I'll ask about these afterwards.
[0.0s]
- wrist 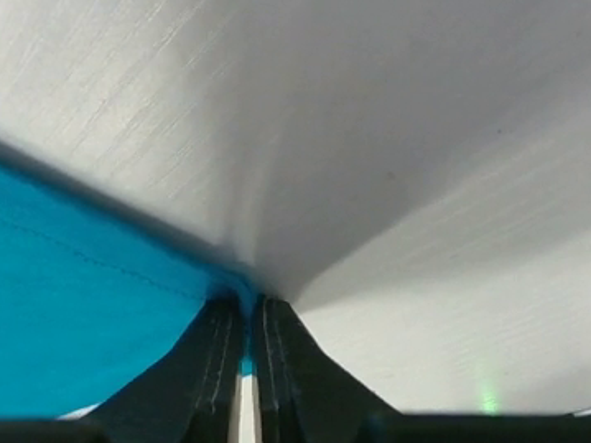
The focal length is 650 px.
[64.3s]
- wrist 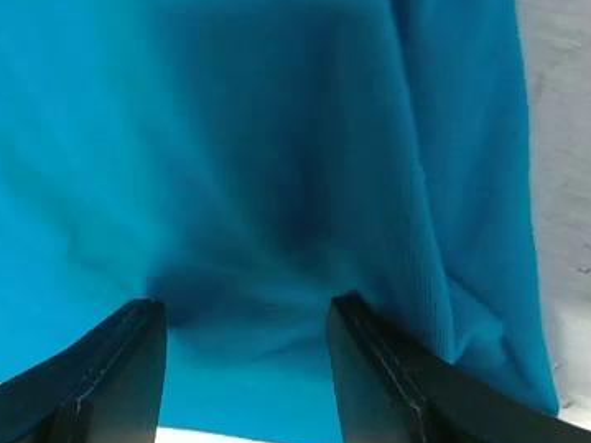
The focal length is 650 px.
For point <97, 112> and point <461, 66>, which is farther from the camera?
Point <97, 112>
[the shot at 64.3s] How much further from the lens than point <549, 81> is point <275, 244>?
Roughly 3.2 centimetres
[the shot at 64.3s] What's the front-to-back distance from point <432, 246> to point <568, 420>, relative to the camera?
Roughly 5.5 centimetres
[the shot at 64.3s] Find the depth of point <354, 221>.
Roughly 12.0 centimetres
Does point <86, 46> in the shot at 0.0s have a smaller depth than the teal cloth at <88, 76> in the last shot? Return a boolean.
True
